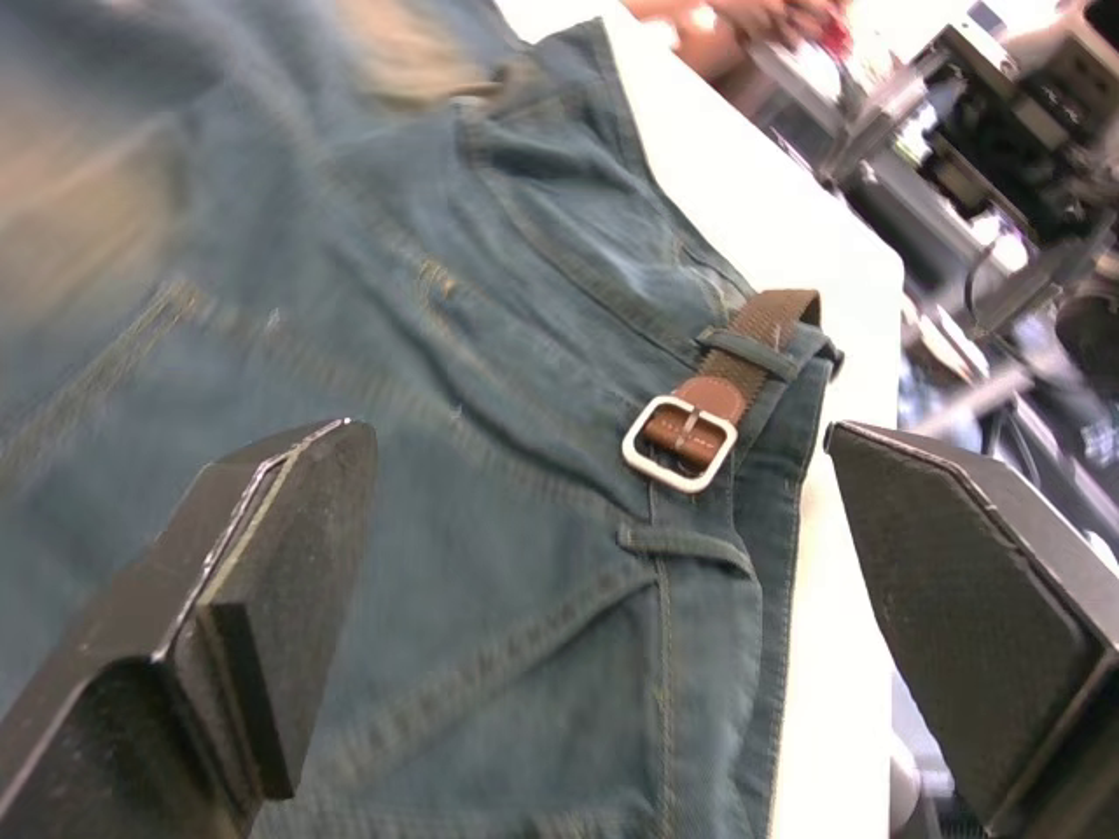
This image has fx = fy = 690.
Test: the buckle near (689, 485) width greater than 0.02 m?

Yes.

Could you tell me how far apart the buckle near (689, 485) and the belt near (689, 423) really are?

About 0.031 m apart.

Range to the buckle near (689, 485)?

It's 0.285 m away.

